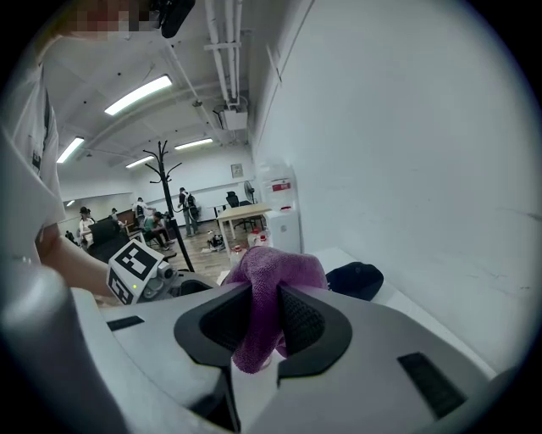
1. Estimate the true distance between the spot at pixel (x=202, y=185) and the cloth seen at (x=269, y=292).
The actual distance between the spot at pixel (x=202, y=185) and the cloth seen at (x=269, y=292) is close to 549 cm.
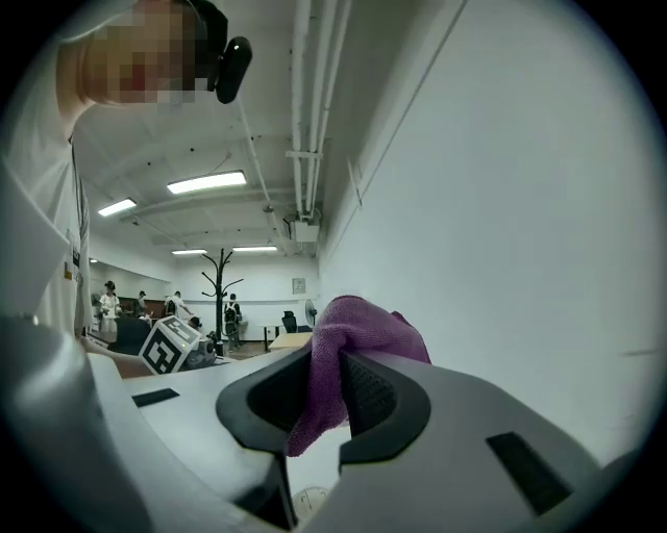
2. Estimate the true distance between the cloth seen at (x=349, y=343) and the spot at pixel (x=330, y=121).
The actual distance between the cloth seen at (x=349, y=343) and the spot at pixel (x=330, y=121) is close to 255 cm.
